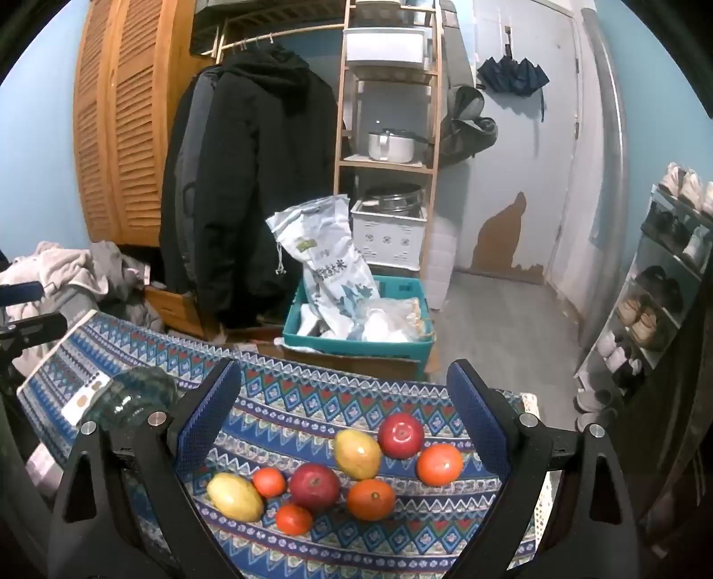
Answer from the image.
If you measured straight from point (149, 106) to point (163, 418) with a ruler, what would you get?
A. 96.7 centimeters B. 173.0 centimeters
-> A
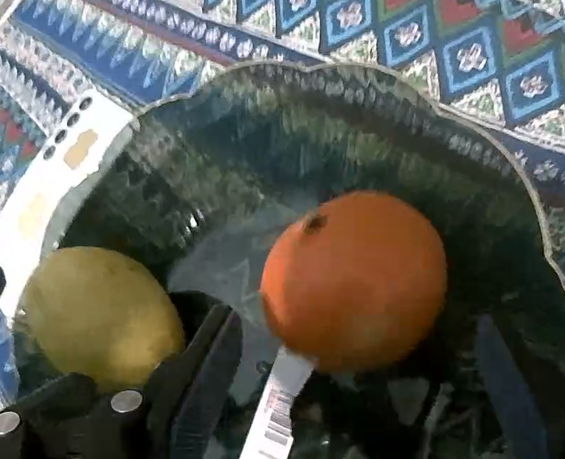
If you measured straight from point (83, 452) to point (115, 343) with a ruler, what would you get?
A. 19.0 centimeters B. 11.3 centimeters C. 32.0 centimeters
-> B
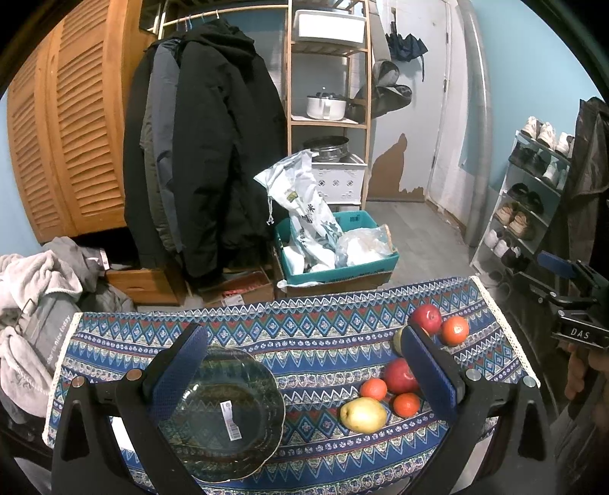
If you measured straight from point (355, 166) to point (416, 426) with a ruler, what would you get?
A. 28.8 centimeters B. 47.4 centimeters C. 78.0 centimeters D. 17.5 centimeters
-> C
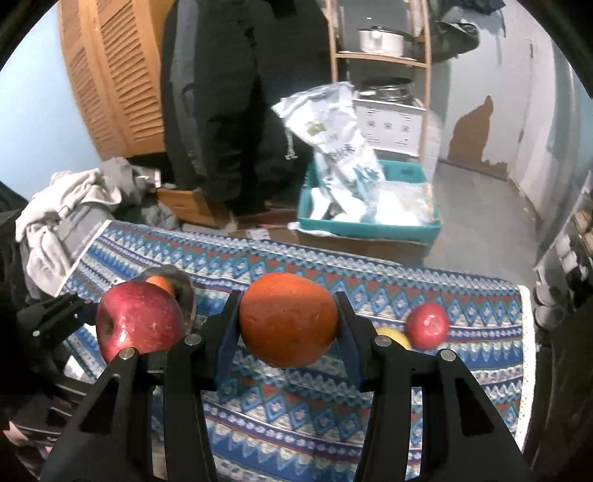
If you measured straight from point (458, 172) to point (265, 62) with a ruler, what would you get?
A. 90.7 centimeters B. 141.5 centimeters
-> B
